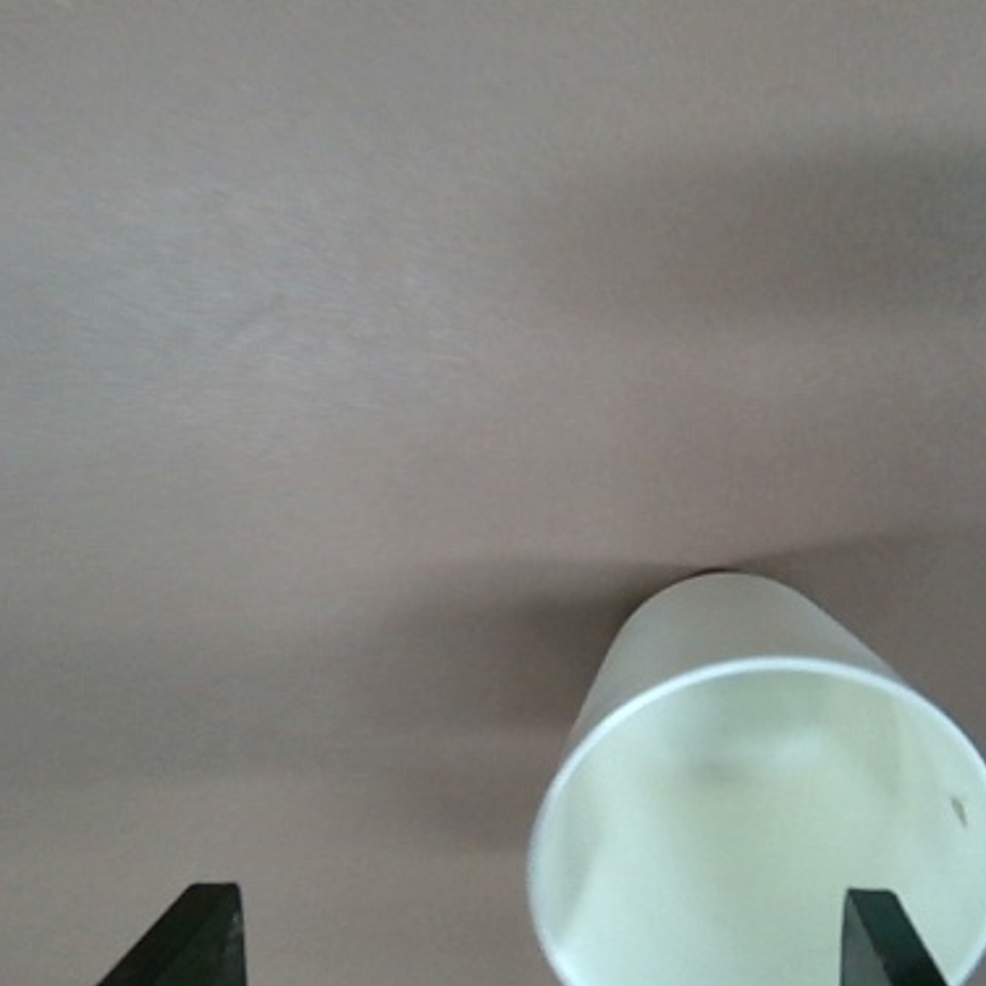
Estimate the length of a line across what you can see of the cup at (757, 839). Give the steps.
Physical span ~ 7.4 cm
Opposite edges: (567, 744), (982, 952)
Span in pixels = sqrt((982 - 567)**2 + (952 - 744)**2) = 464 px
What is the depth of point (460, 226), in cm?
21.7
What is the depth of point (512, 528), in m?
0.234
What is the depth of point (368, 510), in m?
0.234
